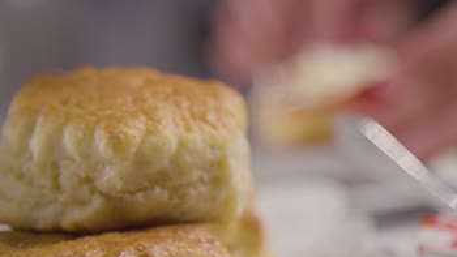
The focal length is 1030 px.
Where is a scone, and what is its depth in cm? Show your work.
Location: (314, 90)
Endpoints: (255, 127), (388, 48)
Apparent size = √((388 − 255)² + (127 − 48)²) = 155 px
Real size ≈ 7.6 cm
Depth = focal length × real size ÷ apparent size = 1030 × 7.6 ÷ 155 = 50.5 cm
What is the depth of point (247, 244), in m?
0.28
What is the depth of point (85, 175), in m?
0.25
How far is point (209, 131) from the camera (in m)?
0.26
